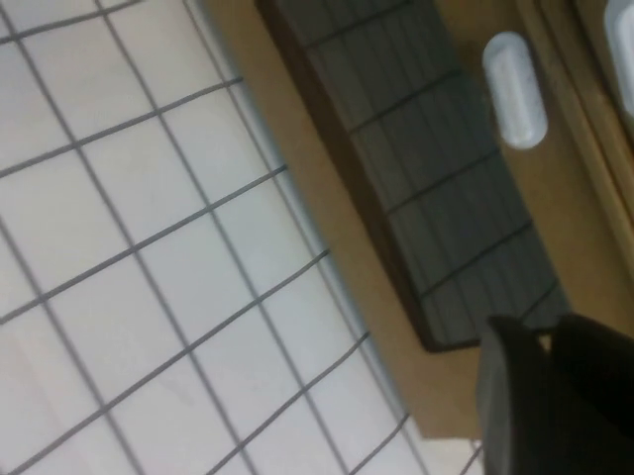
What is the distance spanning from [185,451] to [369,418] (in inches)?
3.86

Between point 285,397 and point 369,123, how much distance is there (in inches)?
5.15

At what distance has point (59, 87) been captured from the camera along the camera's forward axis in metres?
0.251

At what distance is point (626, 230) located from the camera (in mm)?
197

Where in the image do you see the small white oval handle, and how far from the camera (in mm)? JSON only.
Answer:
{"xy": [515, 89], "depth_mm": 206}

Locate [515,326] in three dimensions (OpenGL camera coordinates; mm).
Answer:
(37, -15, -107)

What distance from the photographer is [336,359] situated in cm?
29.8

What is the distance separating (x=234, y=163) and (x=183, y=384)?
10.6 cm

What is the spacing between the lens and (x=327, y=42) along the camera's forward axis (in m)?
0.258

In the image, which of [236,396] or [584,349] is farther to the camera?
[236,396]

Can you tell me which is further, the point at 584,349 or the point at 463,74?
the point at 463,74

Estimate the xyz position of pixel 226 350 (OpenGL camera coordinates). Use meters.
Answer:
(-0.037, -0.048, -0.267)

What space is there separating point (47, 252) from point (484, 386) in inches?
7.18

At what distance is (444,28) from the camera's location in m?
0.220

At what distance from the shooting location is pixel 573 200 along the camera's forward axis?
208 mm

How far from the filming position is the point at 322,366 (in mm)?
293

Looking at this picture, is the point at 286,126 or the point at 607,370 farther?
the point at 286,126

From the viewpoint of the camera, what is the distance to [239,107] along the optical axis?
29.6 centimetres
